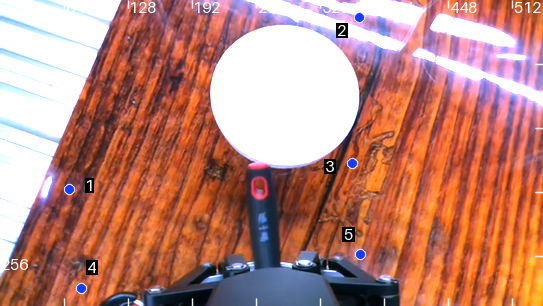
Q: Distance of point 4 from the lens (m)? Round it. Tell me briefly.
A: It's 0.42m away.
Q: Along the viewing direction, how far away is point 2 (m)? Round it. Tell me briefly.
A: The camera is 0.50m from point 2.
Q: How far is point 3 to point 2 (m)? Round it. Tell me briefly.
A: Best guess: 0.20m.
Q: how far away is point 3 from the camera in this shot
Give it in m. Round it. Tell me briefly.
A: It's 0.46m away.
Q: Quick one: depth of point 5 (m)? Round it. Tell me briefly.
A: Its depth is about 0.44m.
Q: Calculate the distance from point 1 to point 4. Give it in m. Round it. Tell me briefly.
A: My estimate is 0.11m.
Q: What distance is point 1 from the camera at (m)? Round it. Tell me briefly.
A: I'd estimate 0.44m.
